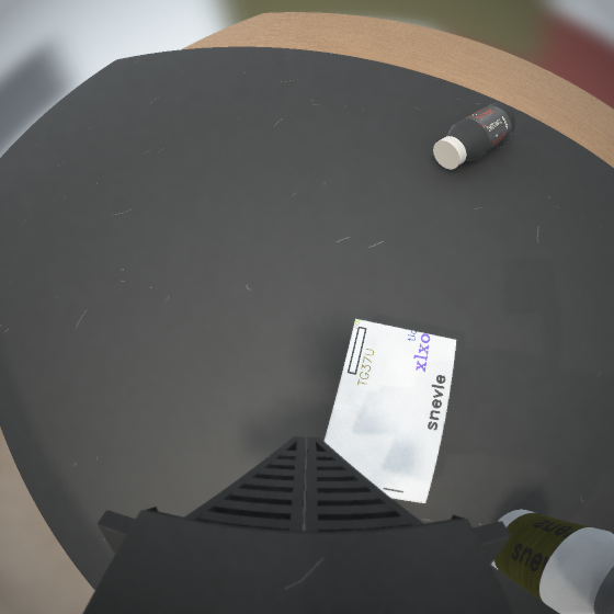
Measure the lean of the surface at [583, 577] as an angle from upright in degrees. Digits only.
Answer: 22
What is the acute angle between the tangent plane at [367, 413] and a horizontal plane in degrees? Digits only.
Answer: 0
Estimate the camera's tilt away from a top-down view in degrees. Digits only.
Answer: 25
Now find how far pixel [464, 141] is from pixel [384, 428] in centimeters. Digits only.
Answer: 25.5
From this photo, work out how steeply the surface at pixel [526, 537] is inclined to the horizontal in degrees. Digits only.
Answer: 90
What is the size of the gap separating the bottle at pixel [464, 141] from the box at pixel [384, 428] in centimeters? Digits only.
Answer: 17.4
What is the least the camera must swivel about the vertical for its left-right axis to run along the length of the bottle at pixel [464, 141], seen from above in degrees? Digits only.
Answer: 40
